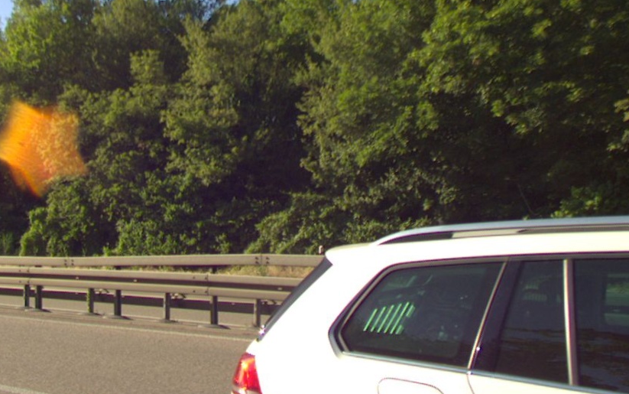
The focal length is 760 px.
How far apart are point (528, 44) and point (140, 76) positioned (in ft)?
63.6

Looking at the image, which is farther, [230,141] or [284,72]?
[284,72]

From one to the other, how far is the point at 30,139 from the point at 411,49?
27.5m

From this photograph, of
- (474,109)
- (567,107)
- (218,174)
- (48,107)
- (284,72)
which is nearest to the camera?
(567,107)

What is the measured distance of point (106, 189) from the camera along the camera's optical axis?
1335 inches

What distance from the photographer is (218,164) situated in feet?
103

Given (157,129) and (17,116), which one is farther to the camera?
(17,116)

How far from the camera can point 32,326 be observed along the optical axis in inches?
420

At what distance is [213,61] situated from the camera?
105 feet

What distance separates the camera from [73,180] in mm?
36245

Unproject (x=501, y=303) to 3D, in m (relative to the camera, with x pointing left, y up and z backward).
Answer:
(-0.54, -0.31, -2.42)

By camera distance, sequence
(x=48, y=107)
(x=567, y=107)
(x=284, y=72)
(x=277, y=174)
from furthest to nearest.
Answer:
(x=48, y=107) > (x=284, y=72) > (x=277, y=174) > (x=567, y=107)

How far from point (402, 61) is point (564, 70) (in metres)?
5.89

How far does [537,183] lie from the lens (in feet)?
85.7

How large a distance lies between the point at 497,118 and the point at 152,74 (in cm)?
1613

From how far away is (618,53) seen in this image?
2408cm

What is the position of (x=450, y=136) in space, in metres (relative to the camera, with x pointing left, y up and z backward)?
(-4.88, 2.17, -30.13)

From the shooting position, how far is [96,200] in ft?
111

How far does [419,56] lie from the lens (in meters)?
28.1

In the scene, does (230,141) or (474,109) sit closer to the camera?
(474,109)

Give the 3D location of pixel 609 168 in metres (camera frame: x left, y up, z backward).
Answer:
(-8.43, 0.79, -24.75)

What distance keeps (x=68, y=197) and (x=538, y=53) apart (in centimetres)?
2216

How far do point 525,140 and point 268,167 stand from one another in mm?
11282
